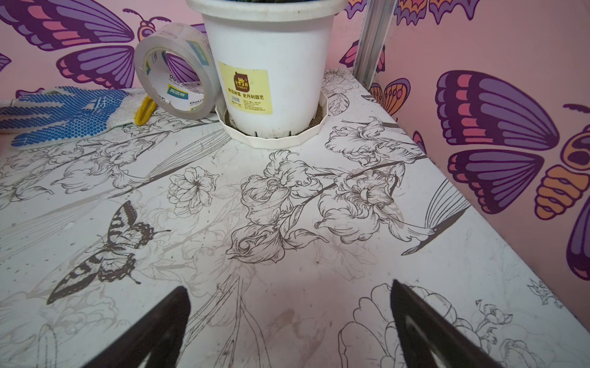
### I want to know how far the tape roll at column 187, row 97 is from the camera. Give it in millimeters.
319

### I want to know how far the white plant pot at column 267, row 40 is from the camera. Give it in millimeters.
188

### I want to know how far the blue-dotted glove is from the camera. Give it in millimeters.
303

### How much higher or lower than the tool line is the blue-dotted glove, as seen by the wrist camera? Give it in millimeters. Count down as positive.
-32

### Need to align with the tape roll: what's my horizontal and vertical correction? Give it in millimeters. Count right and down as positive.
(-160, -52)

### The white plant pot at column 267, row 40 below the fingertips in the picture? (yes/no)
no

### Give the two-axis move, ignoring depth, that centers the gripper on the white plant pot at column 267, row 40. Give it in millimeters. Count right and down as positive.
(-22, -110)

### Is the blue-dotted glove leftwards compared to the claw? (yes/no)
yes

